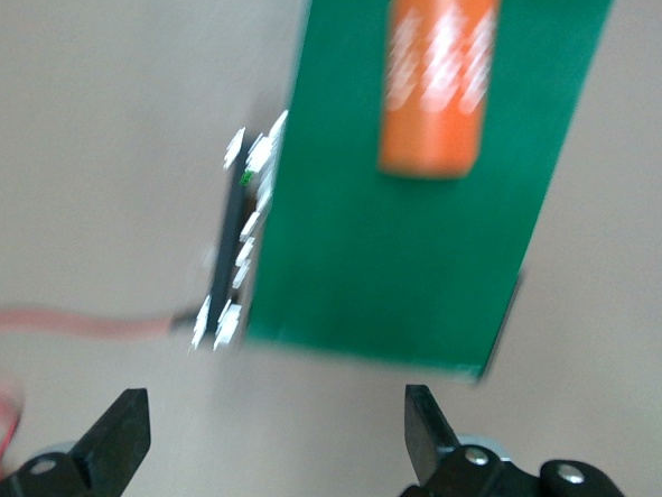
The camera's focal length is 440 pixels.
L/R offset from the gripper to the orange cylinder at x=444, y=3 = right by 7.2 cm
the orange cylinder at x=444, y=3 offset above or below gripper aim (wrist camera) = up by 16.2 cm
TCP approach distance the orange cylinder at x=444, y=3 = 4.4 cm
